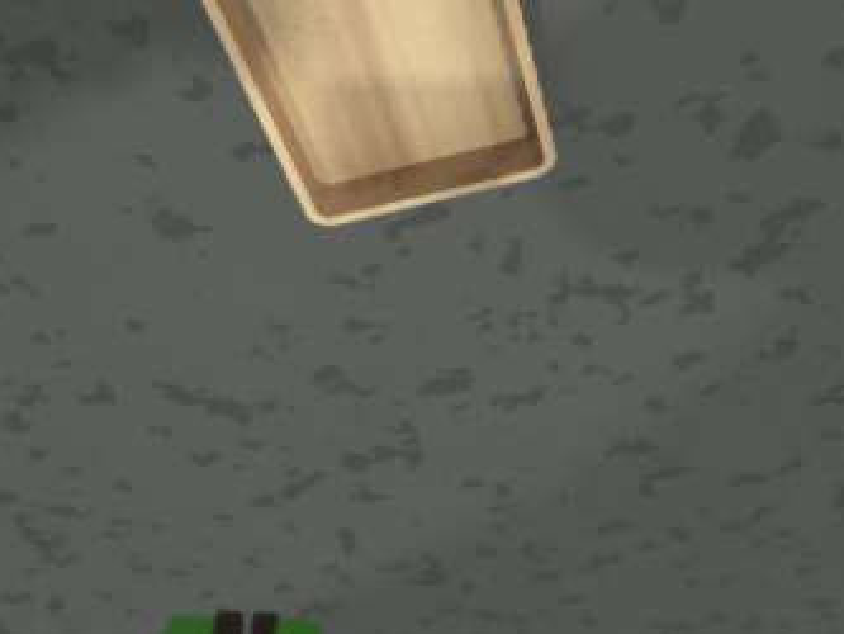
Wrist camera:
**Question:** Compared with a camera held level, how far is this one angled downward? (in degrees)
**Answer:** 40°

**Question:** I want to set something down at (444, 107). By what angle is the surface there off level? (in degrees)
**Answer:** 0°

